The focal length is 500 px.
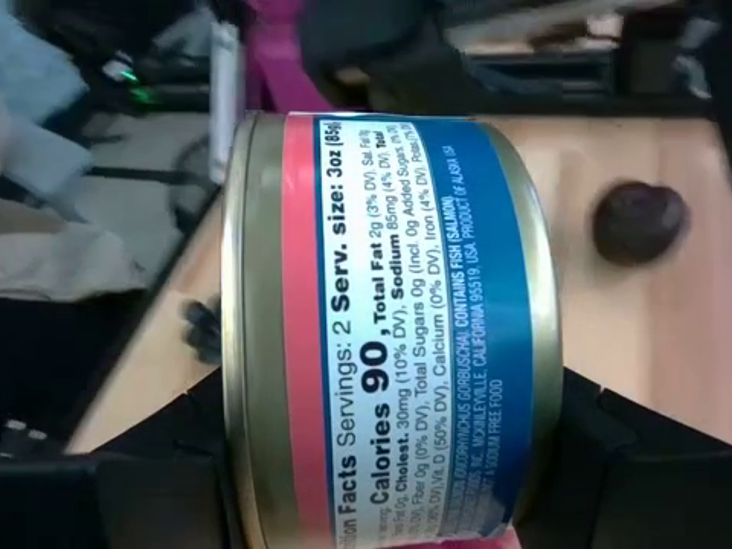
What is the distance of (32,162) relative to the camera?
2.408 ft

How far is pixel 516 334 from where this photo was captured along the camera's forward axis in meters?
0.06

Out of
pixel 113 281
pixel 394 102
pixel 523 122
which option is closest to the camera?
pixel 394 102

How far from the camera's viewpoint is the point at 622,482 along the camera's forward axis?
2.33 inches

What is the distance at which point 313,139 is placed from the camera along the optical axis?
0.235 feet

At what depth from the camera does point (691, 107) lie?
0.41m

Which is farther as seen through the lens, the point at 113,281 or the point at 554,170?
the point at 113,281

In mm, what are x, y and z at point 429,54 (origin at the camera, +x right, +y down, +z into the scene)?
(19, -66, 150)

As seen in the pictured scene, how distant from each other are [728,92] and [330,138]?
168mm

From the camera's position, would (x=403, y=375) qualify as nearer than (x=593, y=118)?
Yes

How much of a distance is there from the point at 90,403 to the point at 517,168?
1.312 ft

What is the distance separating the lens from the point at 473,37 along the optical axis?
170mm

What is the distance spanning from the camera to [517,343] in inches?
2.53

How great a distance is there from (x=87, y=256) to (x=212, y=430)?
2.696 ft

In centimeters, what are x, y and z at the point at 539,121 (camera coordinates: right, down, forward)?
(15.5, -13.8, 45.2)

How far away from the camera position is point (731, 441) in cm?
27.6

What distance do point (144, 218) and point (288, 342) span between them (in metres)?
1.93

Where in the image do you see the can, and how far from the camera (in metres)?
[380,330], 0.062 metres
